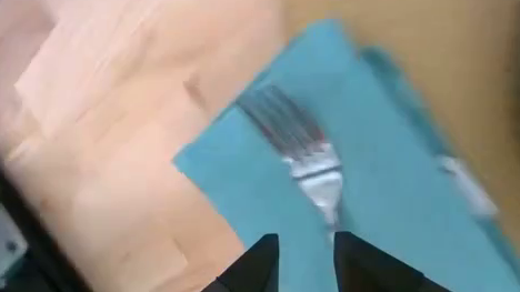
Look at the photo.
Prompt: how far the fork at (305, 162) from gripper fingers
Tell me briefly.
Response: Something like 8.1 cm.

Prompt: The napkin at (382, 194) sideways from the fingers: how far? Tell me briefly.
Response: It's 4.3 cm right.

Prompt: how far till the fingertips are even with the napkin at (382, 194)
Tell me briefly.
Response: 6.8 cm ahead.

